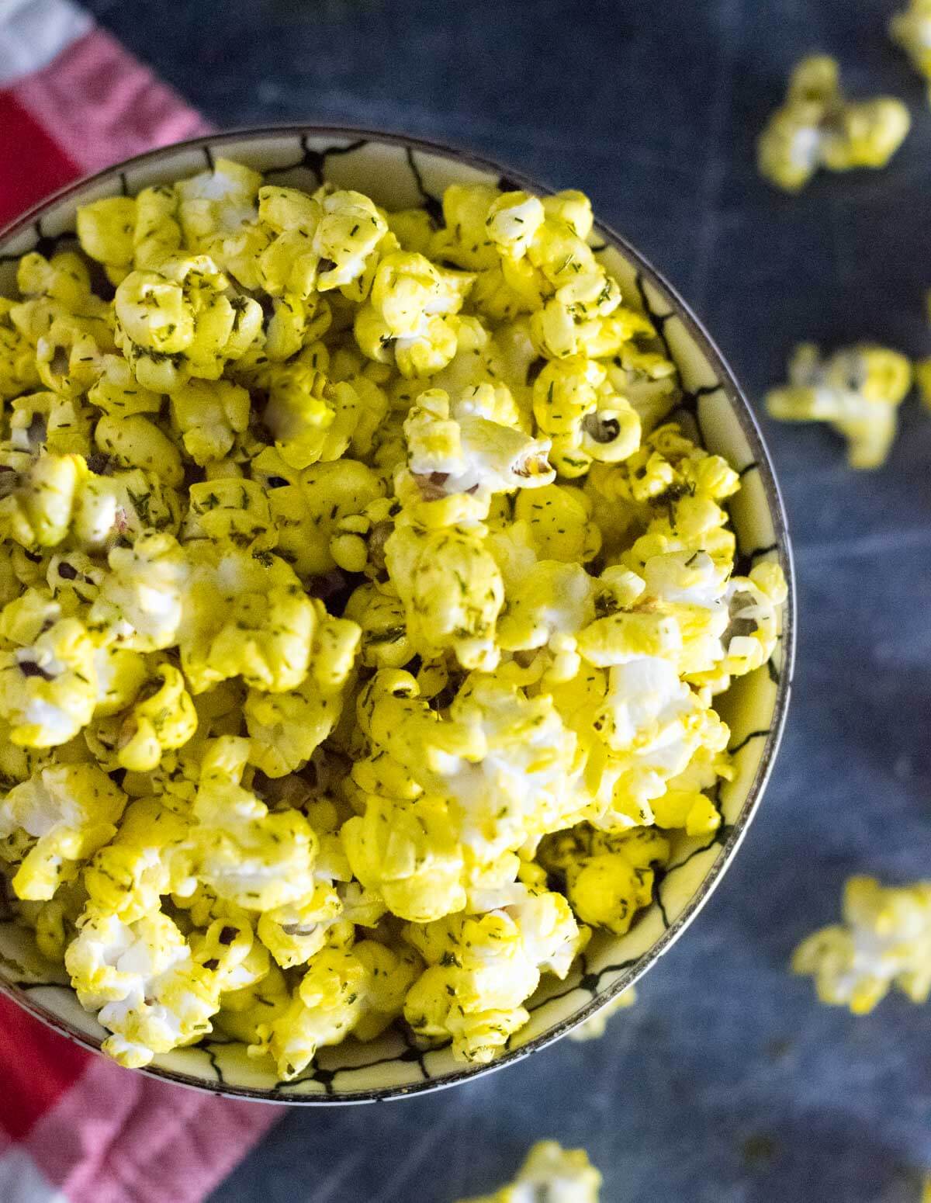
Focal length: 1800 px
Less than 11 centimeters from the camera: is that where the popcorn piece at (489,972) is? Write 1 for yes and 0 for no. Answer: 0
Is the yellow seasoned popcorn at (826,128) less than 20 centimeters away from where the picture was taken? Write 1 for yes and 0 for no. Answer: 0
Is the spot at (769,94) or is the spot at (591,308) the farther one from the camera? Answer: The spot at (769,94).
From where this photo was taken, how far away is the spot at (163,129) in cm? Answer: 34.6 centimeters.
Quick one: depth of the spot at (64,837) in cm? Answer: 25.8 centimeters.
